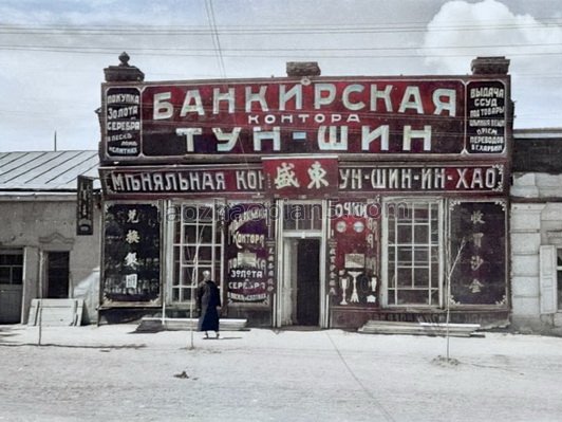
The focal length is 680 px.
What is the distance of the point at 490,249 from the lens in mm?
17046

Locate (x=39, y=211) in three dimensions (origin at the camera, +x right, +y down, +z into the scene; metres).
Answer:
(-6.91, 0.00, 19.37)

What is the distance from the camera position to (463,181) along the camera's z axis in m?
17.3

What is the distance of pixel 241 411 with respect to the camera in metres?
8.88

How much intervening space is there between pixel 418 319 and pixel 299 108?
20.6 ft

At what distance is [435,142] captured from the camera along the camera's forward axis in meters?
17.4

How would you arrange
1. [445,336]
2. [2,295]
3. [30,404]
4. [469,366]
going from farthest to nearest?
[2,295]
[445,336]
[469,366]
[30,404]

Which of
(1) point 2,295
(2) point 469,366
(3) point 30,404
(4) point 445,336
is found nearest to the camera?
(3) point 30,404

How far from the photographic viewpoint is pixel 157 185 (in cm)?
1835

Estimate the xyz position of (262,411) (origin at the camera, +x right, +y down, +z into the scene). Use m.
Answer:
(-0.24, 2.64, 8.88)

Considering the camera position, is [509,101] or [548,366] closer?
[548,366]

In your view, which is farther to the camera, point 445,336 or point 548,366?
point 445,336

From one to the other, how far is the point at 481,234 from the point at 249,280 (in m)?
6.06

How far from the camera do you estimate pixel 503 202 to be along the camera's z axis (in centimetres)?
1709

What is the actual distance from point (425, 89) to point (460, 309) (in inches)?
224

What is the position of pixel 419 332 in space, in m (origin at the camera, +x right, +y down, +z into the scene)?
(3.41, 2.98, 16.58)

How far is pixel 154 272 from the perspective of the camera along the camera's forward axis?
59.7 feet

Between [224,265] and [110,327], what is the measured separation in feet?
11.4

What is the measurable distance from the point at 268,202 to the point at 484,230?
5578mm

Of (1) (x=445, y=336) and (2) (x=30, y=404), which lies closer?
(2) (x=30, y=404)

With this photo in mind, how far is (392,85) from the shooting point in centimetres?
1754

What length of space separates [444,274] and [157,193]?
7.87 m

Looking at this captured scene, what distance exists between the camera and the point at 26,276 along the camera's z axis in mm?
19194
